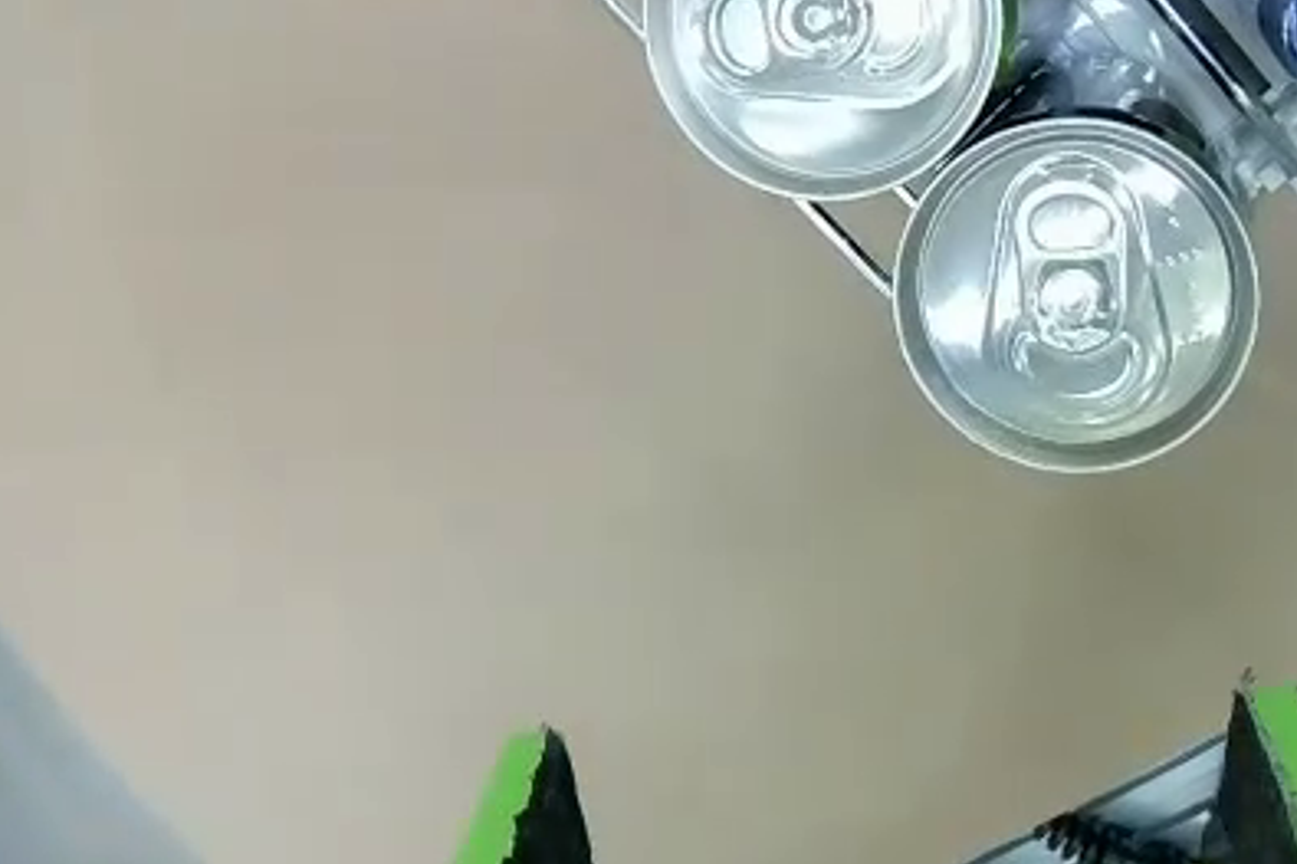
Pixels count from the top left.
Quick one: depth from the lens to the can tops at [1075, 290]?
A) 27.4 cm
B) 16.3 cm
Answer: B)
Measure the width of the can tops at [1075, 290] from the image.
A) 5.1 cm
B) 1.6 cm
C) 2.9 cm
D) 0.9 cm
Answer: A)
